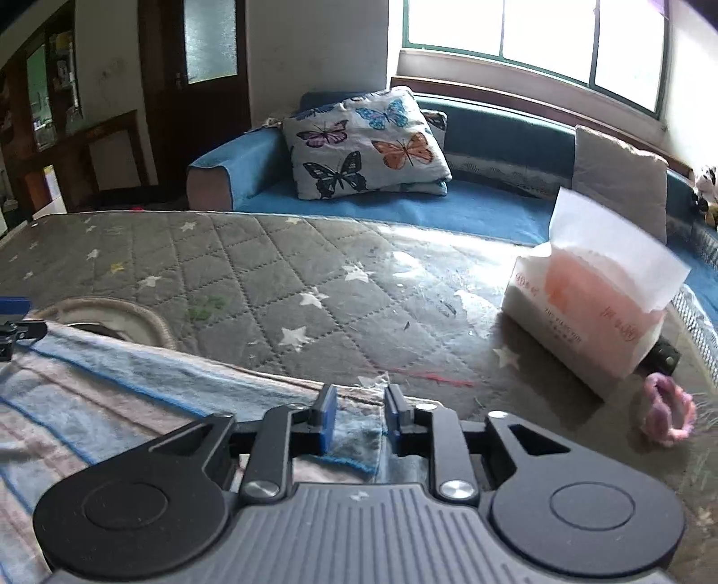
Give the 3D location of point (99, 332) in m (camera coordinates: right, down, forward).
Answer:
(-0.239, 0.020, 0.242)

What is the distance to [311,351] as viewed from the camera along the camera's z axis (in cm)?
23.1

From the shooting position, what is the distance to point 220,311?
0.261 m

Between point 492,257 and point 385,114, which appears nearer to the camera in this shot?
point 492,257

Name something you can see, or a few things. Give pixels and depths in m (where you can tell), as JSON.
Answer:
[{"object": "tissue pack", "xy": [588, 310], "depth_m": 0.194}, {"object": "pink hair tie", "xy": [669, 413]}, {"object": "butterfly pillow", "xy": [368, 144], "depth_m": 1.197}]

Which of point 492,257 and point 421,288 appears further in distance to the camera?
point 492,257

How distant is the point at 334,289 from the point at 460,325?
10.9 cm

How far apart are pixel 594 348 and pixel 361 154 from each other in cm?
119.6

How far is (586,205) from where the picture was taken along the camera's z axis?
0.197m

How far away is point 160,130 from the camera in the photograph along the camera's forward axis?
6.031ft

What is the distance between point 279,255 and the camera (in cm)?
32.3

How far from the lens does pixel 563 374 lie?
21.4 cm

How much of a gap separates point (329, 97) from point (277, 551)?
5.849 ft

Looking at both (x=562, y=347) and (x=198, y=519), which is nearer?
(x=198, y=519)

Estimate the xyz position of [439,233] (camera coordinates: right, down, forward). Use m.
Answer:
(0.090, -0.085, 0.359)

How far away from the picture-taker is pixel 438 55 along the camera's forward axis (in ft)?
5.479

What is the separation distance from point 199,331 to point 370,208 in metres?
1.009

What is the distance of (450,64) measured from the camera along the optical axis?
169.2 cm
